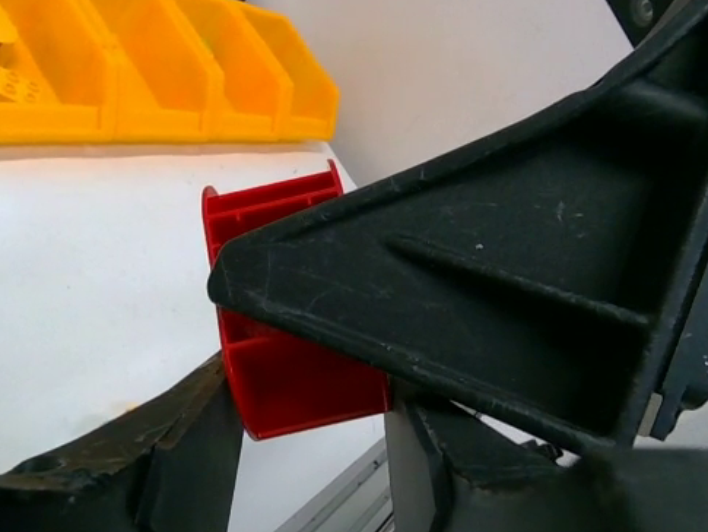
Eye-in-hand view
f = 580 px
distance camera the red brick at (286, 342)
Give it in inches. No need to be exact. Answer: 4
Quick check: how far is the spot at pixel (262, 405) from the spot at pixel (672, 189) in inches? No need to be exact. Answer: 3
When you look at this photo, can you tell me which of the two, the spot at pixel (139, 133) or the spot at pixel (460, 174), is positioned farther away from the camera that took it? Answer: spot at pixel (139, 133)
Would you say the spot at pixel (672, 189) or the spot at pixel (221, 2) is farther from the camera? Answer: spot at pixel (221, 2)
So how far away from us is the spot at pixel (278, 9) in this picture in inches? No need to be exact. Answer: 37
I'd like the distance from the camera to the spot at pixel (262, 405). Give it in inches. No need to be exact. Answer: 5
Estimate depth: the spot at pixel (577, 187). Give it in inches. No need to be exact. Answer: 4
